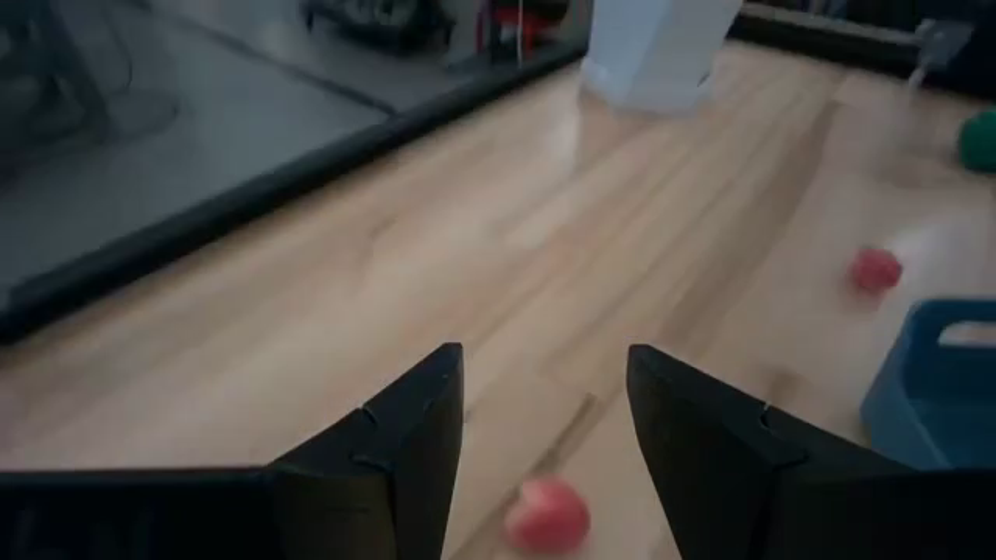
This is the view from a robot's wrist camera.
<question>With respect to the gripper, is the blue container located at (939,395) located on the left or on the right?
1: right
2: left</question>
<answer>1: right</answer>
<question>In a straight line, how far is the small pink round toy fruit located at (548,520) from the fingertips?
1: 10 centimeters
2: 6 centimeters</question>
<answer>1: 10 centimeters</answer>
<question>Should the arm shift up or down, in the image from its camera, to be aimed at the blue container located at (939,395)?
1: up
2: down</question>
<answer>2: down</answer>
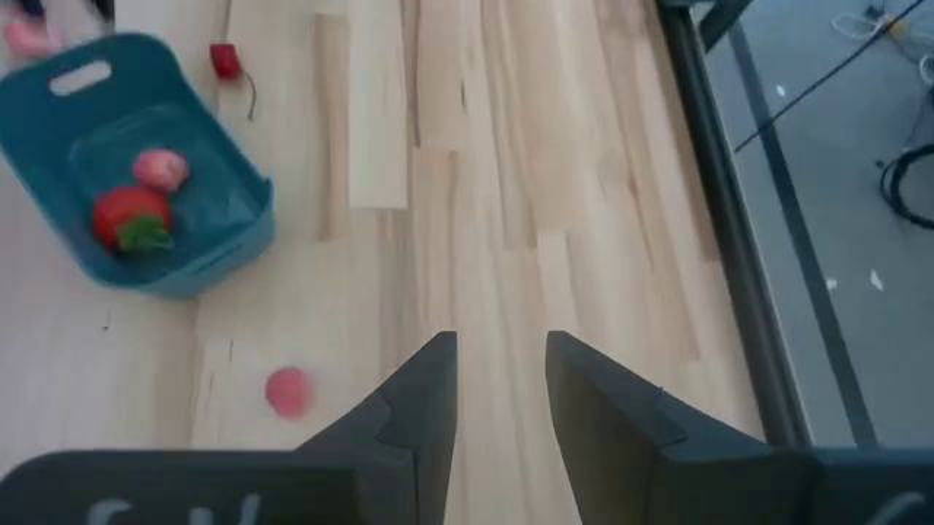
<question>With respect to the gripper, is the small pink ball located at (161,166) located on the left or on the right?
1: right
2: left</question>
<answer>2: left</answer>
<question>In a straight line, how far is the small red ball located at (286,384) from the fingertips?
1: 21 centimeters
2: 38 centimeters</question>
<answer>1: 21 centimeters</answer>
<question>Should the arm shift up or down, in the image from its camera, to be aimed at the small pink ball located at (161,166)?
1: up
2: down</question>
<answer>1: up</answer>
